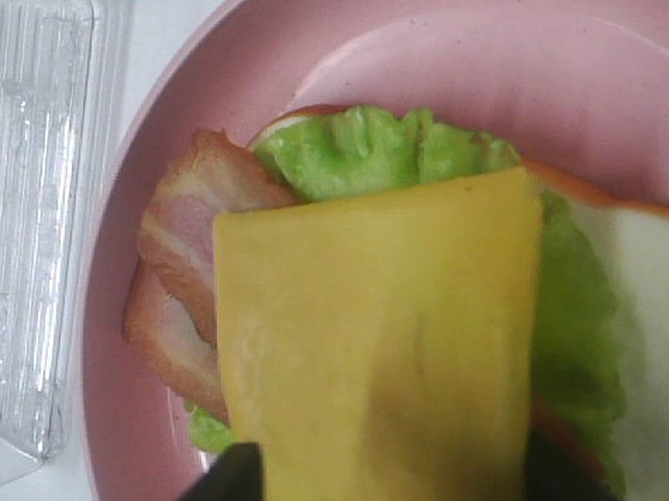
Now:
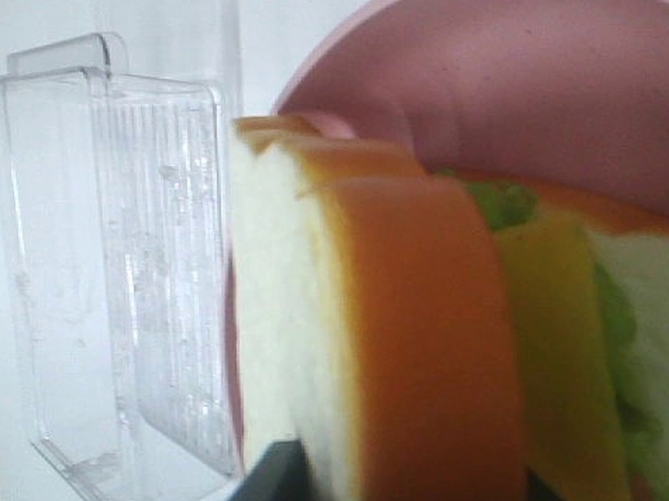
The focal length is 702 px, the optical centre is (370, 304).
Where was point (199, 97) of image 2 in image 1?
[74, 6]
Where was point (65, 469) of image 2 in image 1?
out of view
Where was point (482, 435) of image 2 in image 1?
moved
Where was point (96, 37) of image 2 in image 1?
out of view
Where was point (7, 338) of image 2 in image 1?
out of view
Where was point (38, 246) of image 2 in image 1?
out of view
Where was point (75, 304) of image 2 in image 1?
out of view
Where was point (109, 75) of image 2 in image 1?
out of view
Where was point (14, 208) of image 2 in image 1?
out of view
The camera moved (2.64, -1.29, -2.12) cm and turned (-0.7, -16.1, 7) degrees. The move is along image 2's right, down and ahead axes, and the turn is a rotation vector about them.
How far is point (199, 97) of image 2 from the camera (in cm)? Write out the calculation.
In image 1: (74, 6)
Lens distortion: small
With the camera's turn undone = (74, 6) rotated by (0.7, 16.1, -7) degrees = (254, 44)
Parallax in x = 254 - 199 = 55 px
Pixels from centre = 254 - 370 = -116 px
Depth = (focal length × move right - pixels from centre × move ahead) / parallax = (702 × 2.64 - (-116) × (-2.12)) / 55 = (1853.28 - 245.92) / 55 = 1607.36 / 55 = 29.2 cm
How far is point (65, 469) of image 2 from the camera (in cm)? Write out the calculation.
In image 1: out of view, so can't triangulate
Depth by eye ≈ 33.9 cm
